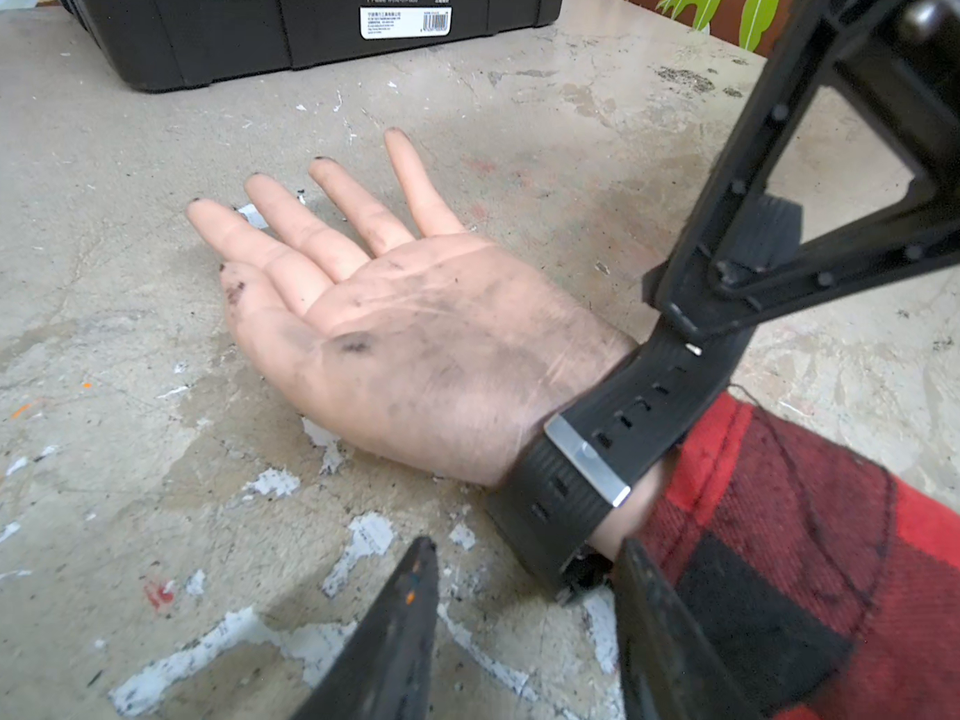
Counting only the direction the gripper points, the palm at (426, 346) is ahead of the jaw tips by 0.044 m.
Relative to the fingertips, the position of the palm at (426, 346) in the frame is higher.
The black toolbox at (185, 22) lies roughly 0.347 m from the fingertips.
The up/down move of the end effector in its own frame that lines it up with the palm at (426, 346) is 0.021 m up.
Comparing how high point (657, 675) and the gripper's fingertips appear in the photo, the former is lower.
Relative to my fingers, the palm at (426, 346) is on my left.
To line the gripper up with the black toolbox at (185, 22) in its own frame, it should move 0.207 m left and 0.101 m up.
